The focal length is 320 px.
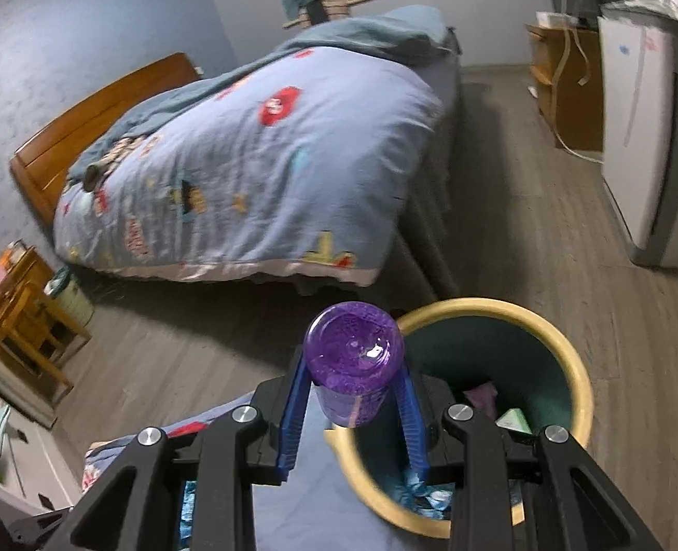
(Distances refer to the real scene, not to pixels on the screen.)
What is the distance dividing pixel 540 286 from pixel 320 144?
576mm

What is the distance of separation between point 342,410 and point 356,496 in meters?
0.221

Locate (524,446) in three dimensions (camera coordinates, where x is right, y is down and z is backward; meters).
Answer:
(0.049, 0.046, -0.066)

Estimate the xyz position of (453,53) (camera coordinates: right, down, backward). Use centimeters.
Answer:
(35.0, -69.9, -77.8)

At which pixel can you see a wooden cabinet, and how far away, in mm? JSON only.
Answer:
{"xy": [564, 78], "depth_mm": 754}

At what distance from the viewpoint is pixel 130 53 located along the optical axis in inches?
66.66

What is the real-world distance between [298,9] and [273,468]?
3364 millimetres

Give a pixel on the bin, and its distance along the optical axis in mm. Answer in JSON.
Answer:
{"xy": [577, 369], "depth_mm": 241}

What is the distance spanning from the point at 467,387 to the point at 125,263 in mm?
1072

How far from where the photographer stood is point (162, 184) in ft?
2.102

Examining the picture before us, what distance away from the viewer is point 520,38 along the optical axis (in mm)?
1766

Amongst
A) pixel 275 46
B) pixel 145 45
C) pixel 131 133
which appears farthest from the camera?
pixel 275 46

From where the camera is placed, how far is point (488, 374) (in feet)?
1.322

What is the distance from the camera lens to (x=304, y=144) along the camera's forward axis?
36.5cm

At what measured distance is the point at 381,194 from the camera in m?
0.323

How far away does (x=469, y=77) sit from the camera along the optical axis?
208.1 centimetres

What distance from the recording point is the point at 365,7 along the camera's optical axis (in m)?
2.058

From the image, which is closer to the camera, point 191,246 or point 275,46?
point 191,246

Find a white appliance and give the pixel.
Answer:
(668, 146)

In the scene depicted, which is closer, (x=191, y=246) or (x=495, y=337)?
(x=495, y=337)

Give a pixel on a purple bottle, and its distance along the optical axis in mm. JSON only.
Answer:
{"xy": [354, 353], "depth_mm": 100}
